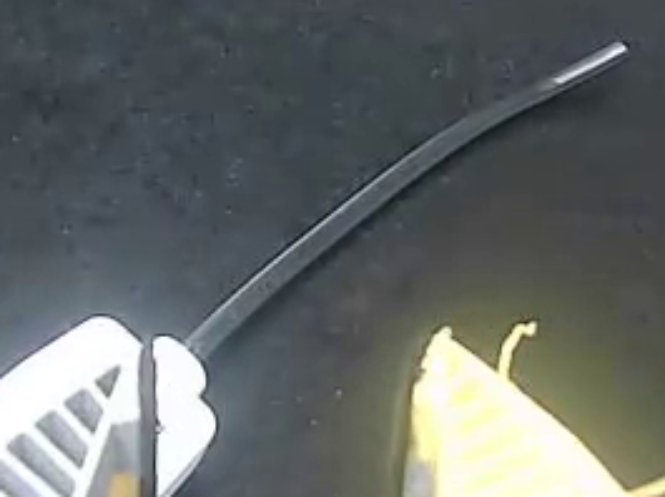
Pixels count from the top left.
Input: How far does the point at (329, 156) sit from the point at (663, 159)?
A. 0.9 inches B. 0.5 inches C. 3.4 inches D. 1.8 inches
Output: C
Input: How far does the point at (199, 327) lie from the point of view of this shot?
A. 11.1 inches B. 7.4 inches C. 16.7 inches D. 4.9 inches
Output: B
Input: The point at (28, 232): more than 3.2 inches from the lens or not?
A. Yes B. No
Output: A
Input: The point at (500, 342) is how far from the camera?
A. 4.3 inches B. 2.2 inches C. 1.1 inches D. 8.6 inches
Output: D
